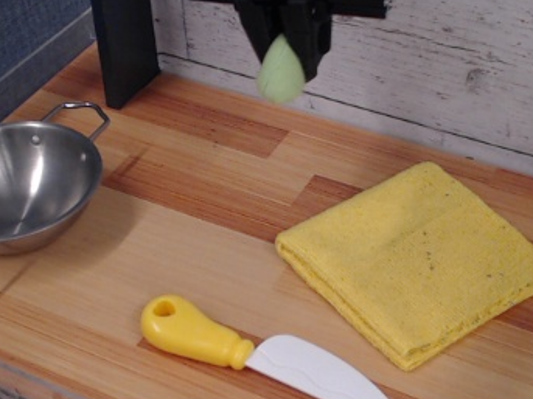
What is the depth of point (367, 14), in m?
0.428
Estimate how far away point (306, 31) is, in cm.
43.7
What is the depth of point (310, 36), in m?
0.439
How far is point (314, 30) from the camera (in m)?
0.435
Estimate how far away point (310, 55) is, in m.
0.451
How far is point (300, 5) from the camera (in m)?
0.426
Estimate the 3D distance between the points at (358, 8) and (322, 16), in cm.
1.8
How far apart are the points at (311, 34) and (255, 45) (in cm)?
3.4
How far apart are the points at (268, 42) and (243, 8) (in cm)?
2.2
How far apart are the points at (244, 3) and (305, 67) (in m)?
0.044
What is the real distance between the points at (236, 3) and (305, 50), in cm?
3.9
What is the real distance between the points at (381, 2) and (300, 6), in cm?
3.6
